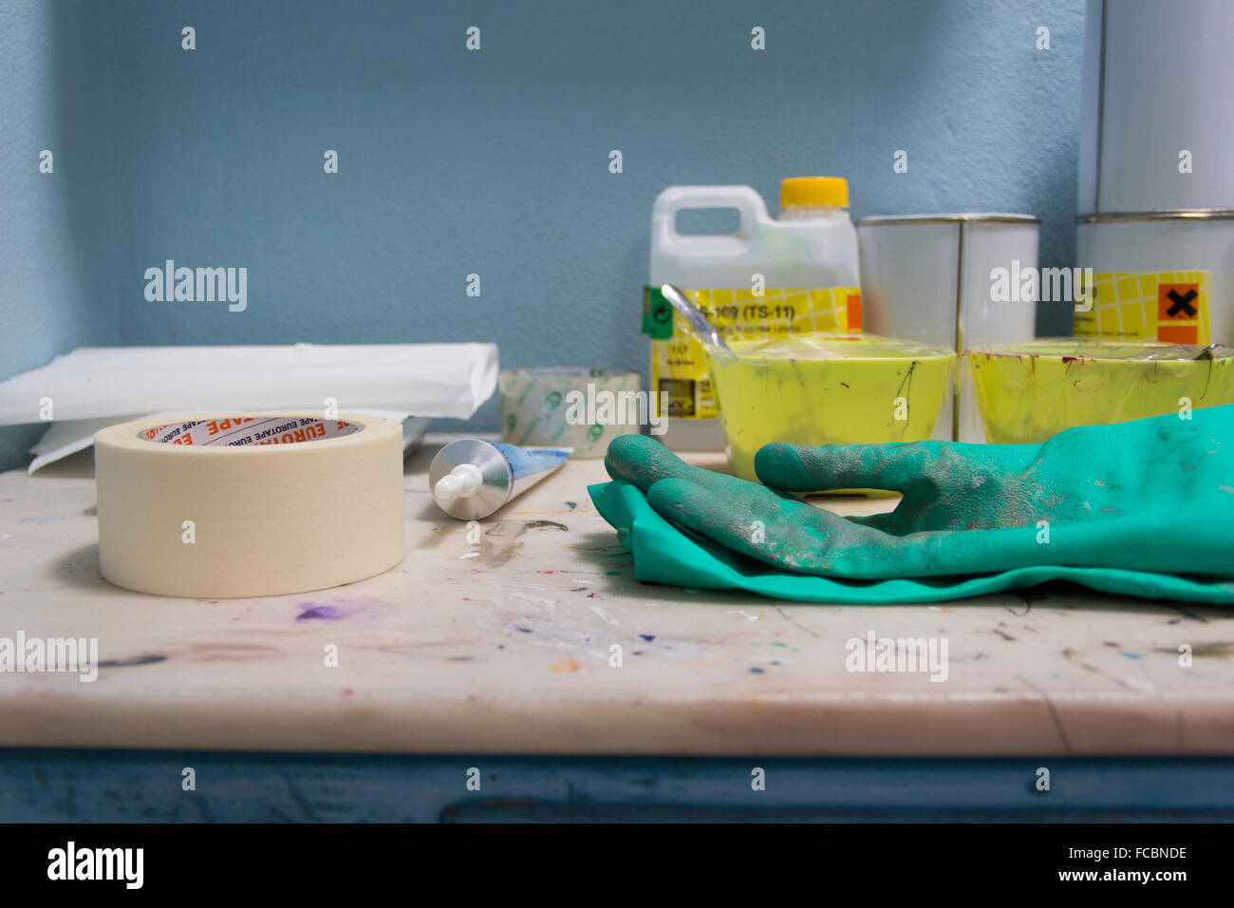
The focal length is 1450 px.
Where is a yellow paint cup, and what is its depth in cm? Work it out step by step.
Position in the image: (826, 390)
Endpoints: (717, 401), (949, 381)
Span in the image = sqrt((949 - 717)^2 + (401 - 381)^2) = 233 px
Physical span: about 11.1 cm
Distance from the camera = focal length * physical span / span in the image = 1450 * 11.1 / 233 = 69.1 cm
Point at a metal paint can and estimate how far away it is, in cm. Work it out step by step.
Position in the image: (950, 290)
Endpoints: (928, 215), (982, 440)
Span in the image = sqrt((982 - 928)^2 + (440 - 215)^2) = 231 px
Physical span: about 12.9 cm
Distance from the camera = focal length * physical span / span in the image = 1450 * 12.9 / 231 = 81.0 cm
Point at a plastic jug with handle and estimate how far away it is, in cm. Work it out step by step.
Position in the image: (747, 286)
Endpoints: (655, 397), (835, 177)
Span in the image = sqrt((835 - 655)^2 + (397 - 177)^2) = 284 px
Physical span: about 16.0 cm
Distance from the camera = focal length * physical span / span in the image = 1450 * 16.0 / 284 = 81.7 cm
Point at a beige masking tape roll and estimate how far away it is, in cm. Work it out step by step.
Position in the image: (247, 501)
Endpoints: (99, 509), (400, 497)
Span in the image = sqrt((400 - 99)^2 + (509 - 497)^2) = 301 px
Physical span: about 11.3 cm
Distance from the camera = focal length * physical span / span in the image = 1450 * 11.3 / 301 = 54.4 cm
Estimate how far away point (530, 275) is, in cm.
90.3
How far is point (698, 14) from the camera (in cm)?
87.2
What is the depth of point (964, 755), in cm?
47.4
